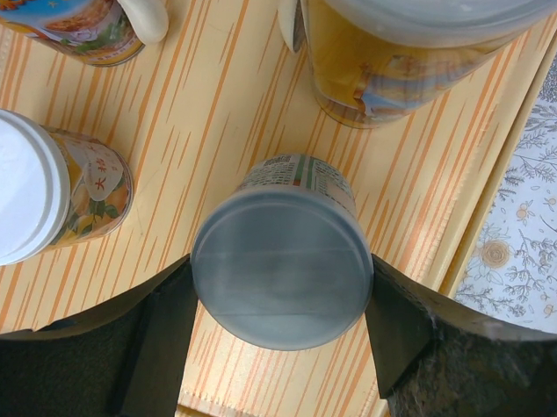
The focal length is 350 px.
If I'm looking through this camera, how far away is the surface at x=370, y=65? Give it in cm.
Answer:
9.1cm
Work out how far the surface at x=183, y=85 is from the camera's viewpoint. Give it in cm.
Answer:
20.5cm
Next: depth of the surface at x=222, y=376 minus depth of the surface at x=295, y=203. Give it in cm.
Answer:
10.2cm
what's the gap in depth from the surface at x=435, y=387 to the surface at x=401, y=120
Give it in cm.
Answer:
12.6cm
